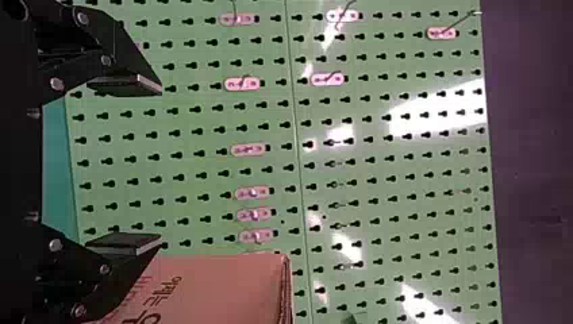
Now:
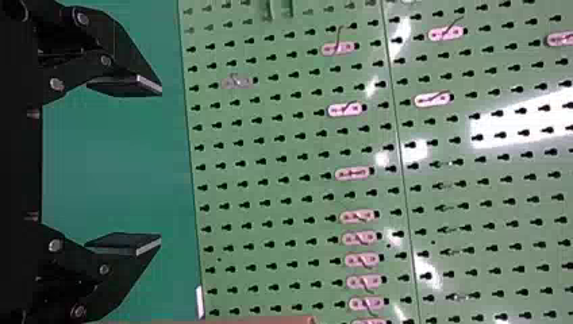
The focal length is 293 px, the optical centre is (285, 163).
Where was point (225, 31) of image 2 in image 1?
out of view
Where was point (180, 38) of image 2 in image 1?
out of view
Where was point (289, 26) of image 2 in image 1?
out of view
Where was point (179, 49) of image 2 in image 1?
out of view
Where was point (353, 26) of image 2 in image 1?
out of view
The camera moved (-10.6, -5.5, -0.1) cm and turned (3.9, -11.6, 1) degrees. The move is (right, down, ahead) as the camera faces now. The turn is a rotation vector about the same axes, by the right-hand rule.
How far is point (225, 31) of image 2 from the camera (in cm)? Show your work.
Same point in image 1: out of view, so can't triangulate
Depth ~ 71.1 cm
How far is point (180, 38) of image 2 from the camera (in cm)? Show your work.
Same point in image 1: out of view, so can't triangulate
Depth ~ 71.9 cm
